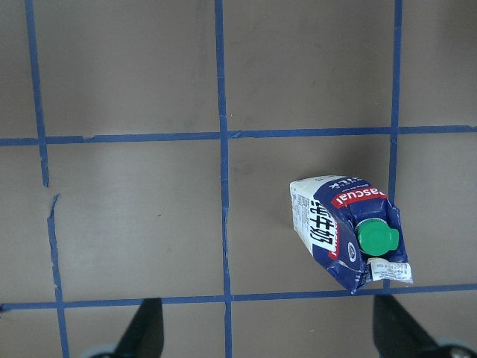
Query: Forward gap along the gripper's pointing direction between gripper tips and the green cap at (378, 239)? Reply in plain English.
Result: Close to 14.4 cm.
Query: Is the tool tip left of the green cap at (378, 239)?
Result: Yep
